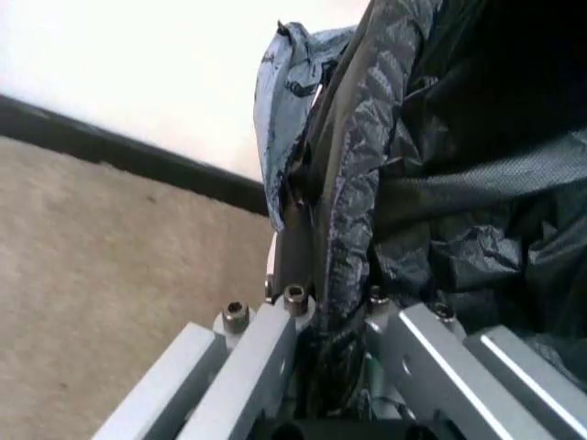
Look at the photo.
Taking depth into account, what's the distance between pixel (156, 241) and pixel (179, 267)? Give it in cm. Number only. 4.4
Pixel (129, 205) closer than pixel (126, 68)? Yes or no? no
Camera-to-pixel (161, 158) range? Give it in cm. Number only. 45.2
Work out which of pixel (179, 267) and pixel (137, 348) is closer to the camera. pixel (137, 348)
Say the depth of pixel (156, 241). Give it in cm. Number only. 43.0
